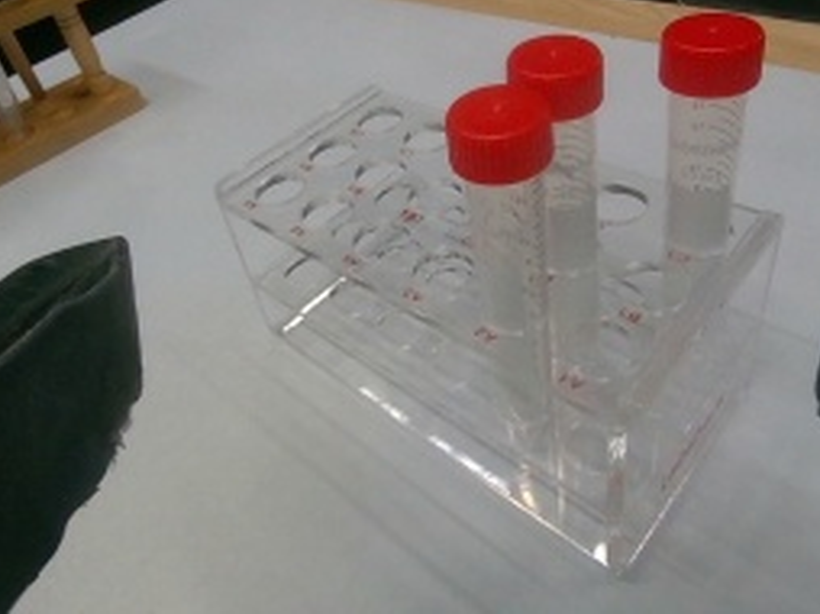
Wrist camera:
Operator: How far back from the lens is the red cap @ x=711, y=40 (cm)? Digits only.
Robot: 14.4
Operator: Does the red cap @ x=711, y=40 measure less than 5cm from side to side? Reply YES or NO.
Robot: YES
